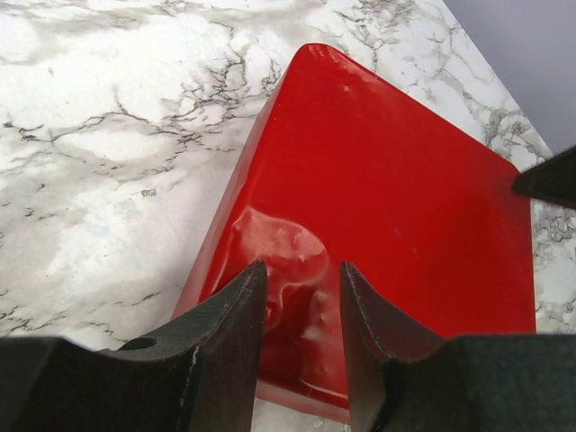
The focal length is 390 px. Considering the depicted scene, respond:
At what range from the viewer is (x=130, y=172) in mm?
216

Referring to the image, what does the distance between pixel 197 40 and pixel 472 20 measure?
0.363 metres

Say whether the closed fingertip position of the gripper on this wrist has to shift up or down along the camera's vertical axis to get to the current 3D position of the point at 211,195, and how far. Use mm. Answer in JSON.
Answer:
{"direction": "up", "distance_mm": 32}

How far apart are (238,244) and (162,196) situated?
0.083m

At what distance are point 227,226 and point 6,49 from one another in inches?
6.36

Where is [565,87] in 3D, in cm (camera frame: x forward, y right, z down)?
(42.8, 32.5, -15.0)

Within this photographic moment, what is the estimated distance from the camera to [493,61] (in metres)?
0.455

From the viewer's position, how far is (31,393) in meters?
0.033

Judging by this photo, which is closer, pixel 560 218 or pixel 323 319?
pixel 323 319

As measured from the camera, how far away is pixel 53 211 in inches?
7.60

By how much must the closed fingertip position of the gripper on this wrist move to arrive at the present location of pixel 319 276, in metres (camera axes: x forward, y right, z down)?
(0.015, 0.008, 0.005)

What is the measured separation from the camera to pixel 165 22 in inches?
10.40

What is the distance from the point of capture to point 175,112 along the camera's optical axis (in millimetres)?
242

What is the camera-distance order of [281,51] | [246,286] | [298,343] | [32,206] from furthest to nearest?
[281,51] → [32,206] → [298,343] → [246,286]

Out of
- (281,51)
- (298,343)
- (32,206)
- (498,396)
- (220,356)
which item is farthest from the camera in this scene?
(281,51)

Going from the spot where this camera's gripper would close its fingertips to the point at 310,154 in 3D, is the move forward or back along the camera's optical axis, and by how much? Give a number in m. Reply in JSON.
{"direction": "forward", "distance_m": 0.038}

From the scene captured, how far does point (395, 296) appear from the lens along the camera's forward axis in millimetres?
176

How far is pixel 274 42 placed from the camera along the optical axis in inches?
11.86

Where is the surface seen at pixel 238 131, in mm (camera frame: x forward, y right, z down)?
(255, -32, -54)

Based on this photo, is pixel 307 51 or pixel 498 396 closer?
pixel 498 396

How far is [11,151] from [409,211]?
0.197m

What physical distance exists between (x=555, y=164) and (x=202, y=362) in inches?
8.63

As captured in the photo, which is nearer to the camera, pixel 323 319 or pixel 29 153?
pixel 323 319

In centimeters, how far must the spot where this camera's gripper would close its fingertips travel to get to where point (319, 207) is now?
3.9

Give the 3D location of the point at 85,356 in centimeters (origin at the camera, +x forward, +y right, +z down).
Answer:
(3.9, -2.0, 1.4)

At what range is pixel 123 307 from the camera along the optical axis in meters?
0.190

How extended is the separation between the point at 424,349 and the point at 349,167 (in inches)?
5.30
